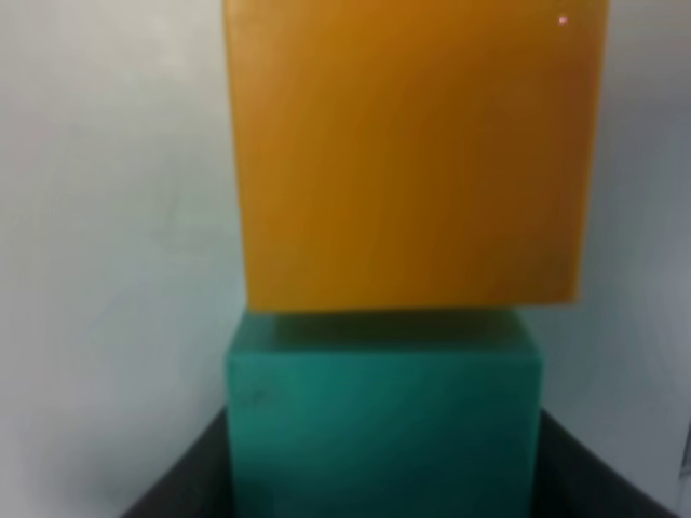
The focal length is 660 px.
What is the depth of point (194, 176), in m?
0.106
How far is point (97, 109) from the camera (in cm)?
10.2
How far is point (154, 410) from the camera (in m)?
0.121
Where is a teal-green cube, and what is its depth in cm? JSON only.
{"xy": [378, 414], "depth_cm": 8.9}
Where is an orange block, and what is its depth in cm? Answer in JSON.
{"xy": [416, 134], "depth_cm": 7.4}
